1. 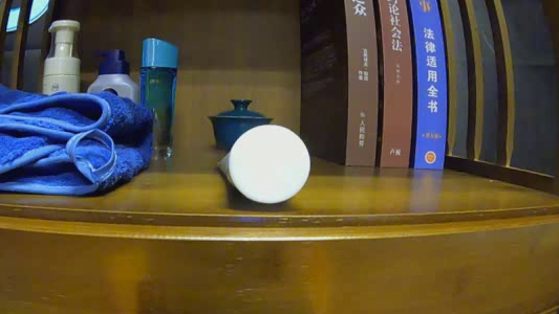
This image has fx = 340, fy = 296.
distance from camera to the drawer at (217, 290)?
5.0 inches.
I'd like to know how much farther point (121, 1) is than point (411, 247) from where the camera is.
11.0 inches.
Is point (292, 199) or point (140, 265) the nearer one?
Point (140, 265).
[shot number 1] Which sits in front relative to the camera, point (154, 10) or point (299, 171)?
Point (299, 171).
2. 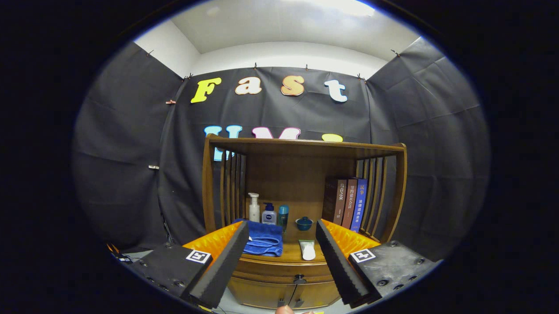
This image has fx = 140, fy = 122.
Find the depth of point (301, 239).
17.4 inches.
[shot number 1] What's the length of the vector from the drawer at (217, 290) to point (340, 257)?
2.1 inches.
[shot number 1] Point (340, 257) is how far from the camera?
5.3 inches.
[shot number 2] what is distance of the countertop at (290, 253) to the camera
13.6 inches.
